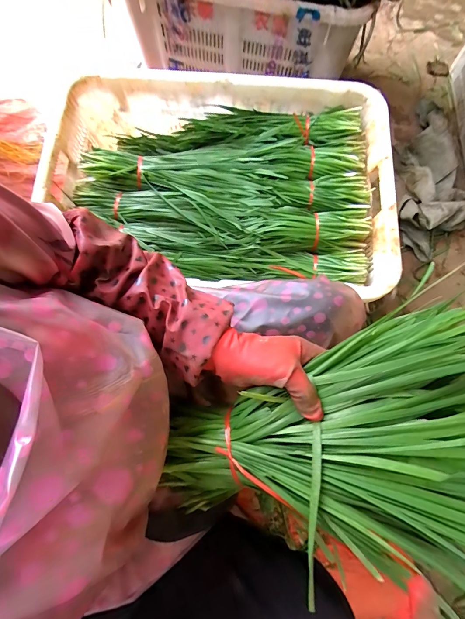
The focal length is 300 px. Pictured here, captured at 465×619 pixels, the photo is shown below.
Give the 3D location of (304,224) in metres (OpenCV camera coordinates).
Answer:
(0.143, -0.169, 0.593)

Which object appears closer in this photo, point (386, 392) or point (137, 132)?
point (386, 392)

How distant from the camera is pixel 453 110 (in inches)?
40.34

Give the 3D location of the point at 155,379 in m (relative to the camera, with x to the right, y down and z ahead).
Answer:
(-0.073, 0.066, 0.282)

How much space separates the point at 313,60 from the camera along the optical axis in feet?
2.598

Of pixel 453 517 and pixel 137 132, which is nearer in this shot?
pixel 453 517

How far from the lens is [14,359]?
0.172m

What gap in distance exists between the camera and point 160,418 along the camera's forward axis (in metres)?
0.273

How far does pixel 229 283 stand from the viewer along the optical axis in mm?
510

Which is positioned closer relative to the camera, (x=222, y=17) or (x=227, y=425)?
(x=227, y=425)

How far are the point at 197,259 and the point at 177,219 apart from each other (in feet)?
0.328

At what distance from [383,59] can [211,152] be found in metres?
0.888

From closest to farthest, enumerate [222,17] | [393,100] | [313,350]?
1. [313,350]
2. [222,17]
3. [393,100]

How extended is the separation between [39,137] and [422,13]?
1.491 metres

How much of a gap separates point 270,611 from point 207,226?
591mm

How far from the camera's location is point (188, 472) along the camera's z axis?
31.3 cm

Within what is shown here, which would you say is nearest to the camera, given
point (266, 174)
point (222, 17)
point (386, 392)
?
point (386, 392)

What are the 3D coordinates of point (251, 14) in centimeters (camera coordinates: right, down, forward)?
(4.3, -69.0, 69.9)

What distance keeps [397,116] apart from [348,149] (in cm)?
58.8

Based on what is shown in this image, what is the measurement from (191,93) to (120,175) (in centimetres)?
23.6

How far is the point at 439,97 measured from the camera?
1.045 m

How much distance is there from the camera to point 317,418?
29.4 centimetres

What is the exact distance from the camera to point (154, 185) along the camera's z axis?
651 mm
